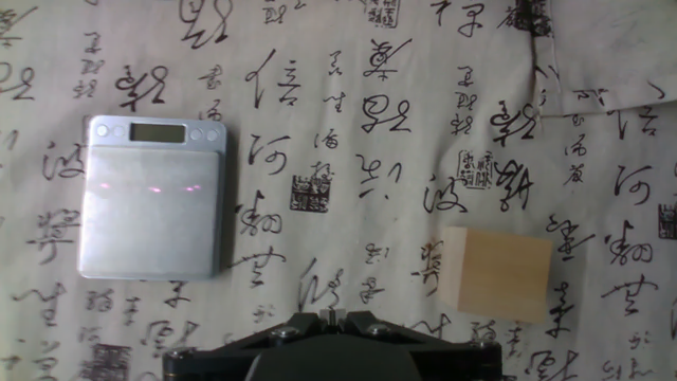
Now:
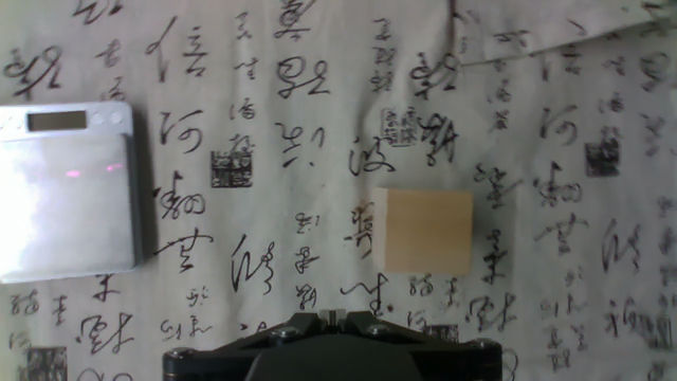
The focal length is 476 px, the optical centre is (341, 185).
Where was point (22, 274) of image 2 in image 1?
[103, 271]
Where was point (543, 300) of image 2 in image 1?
[606, 360]
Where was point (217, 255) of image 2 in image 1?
[287, 275]
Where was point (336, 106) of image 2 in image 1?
[415, 144]
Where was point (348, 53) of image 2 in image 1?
[431, 96]
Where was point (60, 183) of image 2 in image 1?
[153, 190]
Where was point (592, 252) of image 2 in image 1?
[661, 315]
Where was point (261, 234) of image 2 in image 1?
[331, 260]
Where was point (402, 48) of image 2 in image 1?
[483, 95]
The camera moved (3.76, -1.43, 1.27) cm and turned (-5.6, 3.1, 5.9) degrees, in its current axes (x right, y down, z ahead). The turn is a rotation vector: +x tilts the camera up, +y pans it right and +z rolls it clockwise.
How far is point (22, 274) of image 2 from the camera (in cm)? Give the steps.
Match in image 1: (103, 271)
Lens distortion: small
Without the rotation = (103, 271) rotated by (5.6, -3.1, -5.9) degrees = (82, 251)
Parallax in x = 82 − 22 = 60 px
Pixels from centre = 82 − 341 = -259 px
Depth = (focal length × move right − pixels from centre × move ahead) / parallax = (476 × 3.76 − (-259) × 1.27) / 60 = (1789.76 − (-328.93)) / 60 = 2118.69 / 60 = 35.3 cm
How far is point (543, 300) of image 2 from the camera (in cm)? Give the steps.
Match in image 1: (606, 360)
Lens distortion: small
Without the rotation = (606, 360) rotated by (5.6, -3.1, -5.9) degrees = (580, 280)
Parallax in x = 580 − 543 = 37 px
Pixels from centre = 580 − 341 = 239 px
Depth = (focal length × move right − pixels from centre × move ahead) / parallax = (476 × 3.76 − 239 × 1.27) / 37 = (1789.76 − 303.53) / 37 = 1486.23 / 37 = 40.2 cm
